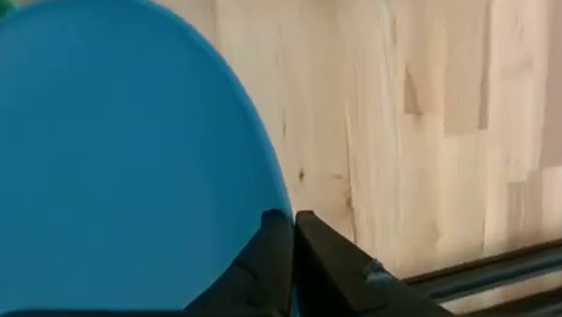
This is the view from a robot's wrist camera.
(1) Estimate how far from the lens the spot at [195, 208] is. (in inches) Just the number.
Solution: 5.1
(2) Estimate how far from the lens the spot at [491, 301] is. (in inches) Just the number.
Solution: 15.6
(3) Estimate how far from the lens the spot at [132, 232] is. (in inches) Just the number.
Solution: 5.2
